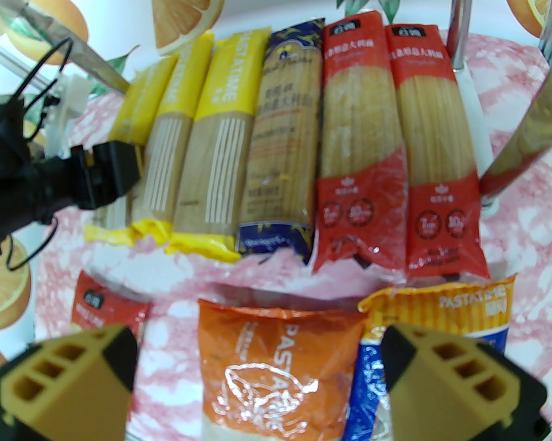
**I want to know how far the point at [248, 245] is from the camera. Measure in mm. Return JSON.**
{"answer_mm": 245}

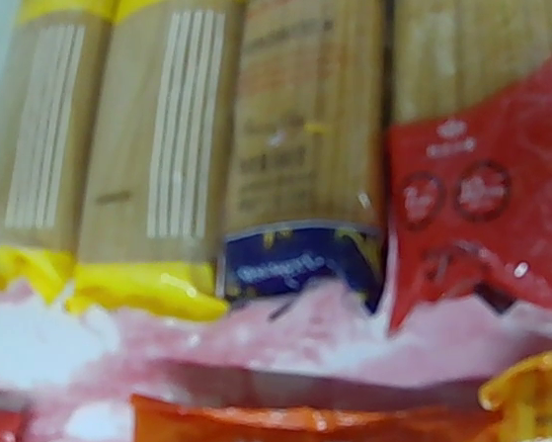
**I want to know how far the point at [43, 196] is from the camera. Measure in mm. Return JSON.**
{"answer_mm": 296}

